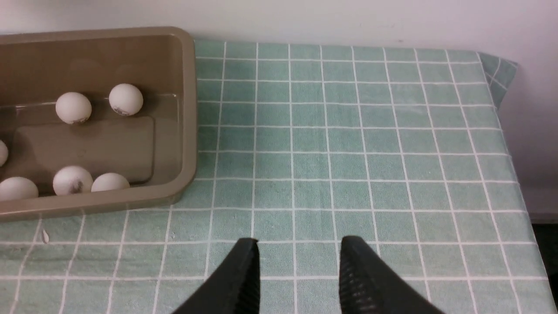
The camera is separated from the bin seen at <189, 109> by 42.9 centimeters.
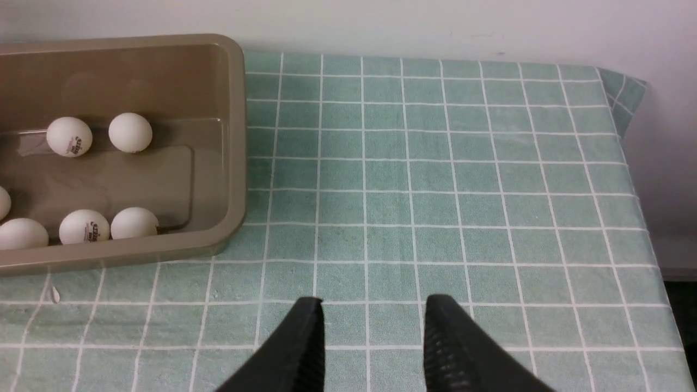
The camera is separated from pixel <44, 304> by 44.0 centimeters.
